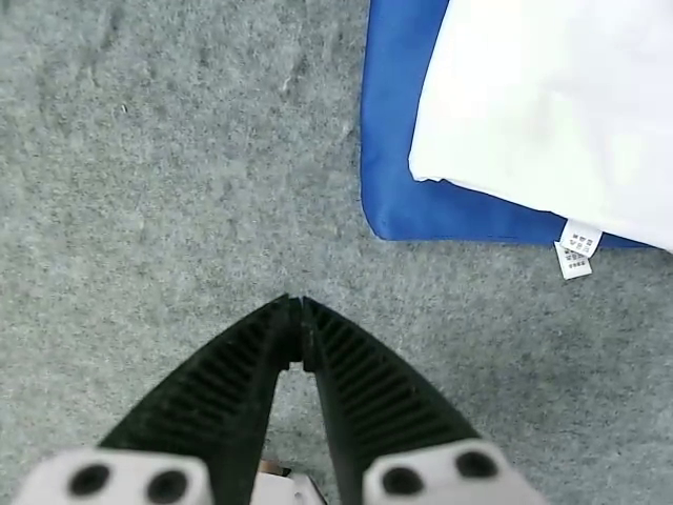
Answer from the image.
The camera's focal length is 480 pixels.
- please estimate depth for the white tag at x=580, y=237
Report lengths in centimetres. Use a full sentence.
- From the viewpoint of this photo, the white tag at x=580, y=237 is 20.3 cm away.
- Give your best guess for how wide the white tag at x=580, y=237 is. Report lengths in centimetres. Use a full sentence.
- The real-world width of the white tag at x=580, y=237 is close to 1.5 cm.
